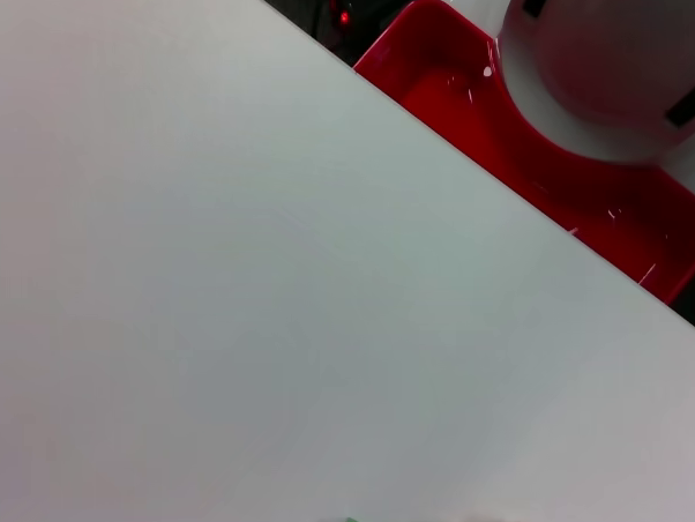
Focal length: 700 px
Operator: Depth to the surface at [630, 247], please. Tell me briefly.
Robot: Estimated at 67.3 centimeters.
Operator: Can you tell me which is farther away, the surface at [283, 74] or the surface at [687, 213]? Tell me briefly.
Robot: That would be the surface at [687, 213].
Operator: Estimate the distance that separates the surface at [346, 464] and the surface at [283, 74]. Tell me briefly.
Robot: Somewhere around 12.7 centimeters.
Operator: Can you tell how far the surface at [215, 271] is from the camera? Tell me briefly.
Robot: It's about 22.3 centimeters away.
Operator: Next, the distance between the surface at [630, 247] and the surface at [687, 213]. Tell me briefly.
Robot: approx 5.9 centimeters
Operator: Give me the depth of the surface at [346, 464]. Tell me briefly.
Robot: Its depth is about 21.3 centimeters.
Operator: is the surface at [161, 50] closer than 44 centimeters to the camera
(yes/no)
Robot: Yes.
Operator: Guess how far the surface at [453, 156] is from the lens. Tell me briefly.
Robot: The camera is 22.7 centimeters from the surface at [453, 156].
